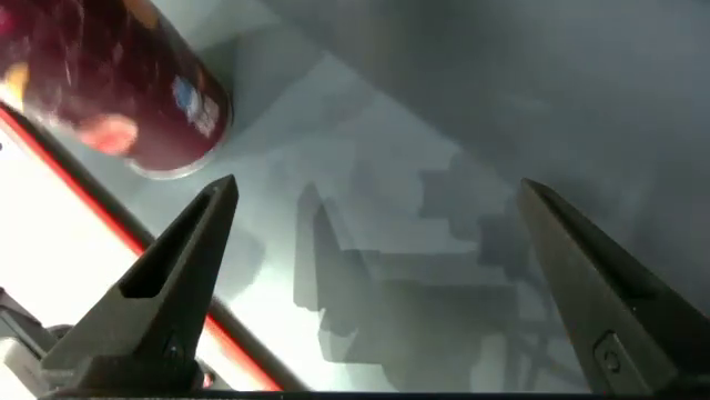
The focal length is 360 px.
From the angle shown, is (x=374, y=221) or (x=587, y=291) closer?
(x=587, y=291)

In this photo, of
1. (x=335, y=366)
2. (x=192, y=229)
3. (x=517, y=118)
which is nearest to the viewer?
(x=192, y=229)

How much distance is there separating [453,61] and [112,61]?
6.89 inches

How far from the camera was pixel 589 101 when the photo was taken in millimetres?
208

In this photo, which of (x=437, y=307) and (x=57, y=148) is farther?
(x=57, y=148)

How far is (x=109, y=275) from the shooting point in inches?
7.77

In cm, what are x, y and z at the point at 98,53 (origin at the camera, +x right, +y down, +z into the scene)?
(-8.9, -5.0, 12.5)

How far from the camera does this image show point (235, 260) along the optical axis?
0.19 m

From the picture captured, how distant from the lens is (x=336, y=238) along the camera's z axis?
0.19m

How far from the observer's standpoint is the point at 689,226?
0.617 feet

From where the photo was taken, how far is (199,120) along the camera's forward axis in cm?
18.7

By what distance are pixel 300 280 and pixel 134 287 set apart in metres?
0.12

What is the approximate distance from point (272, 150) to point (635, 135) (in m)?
0.20

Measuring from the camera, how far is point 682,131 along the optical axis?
20.2cm

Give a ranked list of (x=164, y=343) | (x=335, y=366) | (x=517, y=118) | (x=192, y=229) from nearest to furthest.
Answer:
(x=164, y=343) → (x=192, y=229) → (x=335, y=366) → (x=517, y=118)

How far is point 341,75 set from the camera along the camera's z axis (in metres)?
0.22

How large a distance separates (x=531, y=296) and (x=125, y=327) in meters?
0.18

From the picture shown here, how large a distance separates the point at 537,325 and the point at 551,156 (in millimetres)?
91

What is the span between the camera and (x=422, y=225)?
194 millimetres

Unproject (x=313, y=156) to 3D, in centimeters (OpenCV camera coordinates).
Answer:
(-2.3, -2.4, 20.7)

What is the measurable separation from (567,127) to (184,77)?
204mm

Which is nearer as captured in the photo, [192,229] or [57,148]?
[192,229]

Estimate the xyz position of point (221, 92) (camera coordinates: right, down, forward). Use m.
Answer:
(-0.075, -0.060, 0.206)
